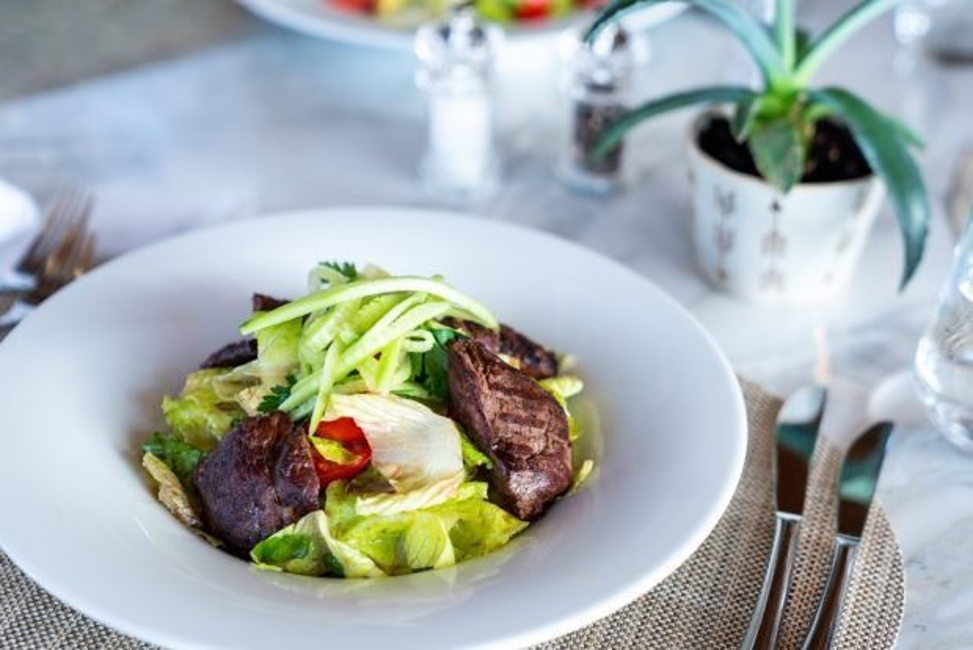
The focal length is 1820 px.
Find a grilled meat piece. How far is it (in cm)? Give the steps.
Position in the image: (510, 427)
Edge pixels: (460, 339), (553, 498)
Span in the image = √((553 - 460)² + (498 - 339)²) = 184 px
Actual span ≈ 7.0 cm
Distance = focal length × actual span / span in the image = 1820 × 7.0 / 184 = 69.2 cm
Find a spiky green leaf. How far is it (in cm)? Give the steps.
Position in the image: (887, 168)
Edge pixels: (840, 88), (921, 258)
Span in the image = √((921 - 840)² + (258 - 88)²) = 188 px
Actual span ≈ 8.4 cm
Distance = focal length × actual span / span in the image = 1820 × 8.4 / 188 = 81.3 cm
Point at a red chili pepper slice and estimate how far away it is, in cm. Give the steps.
Position in the image: (347, 441)
Edge pixels: (327, 484), (350, 418)
Span in the image = √((350 - 327)² + (484 - 418)²) = 70 px
Actual span ≈ 2.7 cm
Distance = focal length × actual span / span in the image = 1820 × 2.7 / 70 = 70.2 cm
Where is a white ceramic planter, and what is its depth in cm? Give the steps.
Position in the image: (777, 231)
Edge pixels: (694, 211), (860, 251)
Span in the image = √((860 - 694)² + (251 - 211)²) = 171 px
Actual span ≈ 8.2 cm
Distance = focal length × actual span / span in the image = 1820 × 8.2 / 171 = 87.3 cm
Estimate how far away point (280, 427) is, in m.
0.694
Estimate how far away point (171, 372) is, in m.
0.765
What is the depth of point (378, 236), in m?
0.820
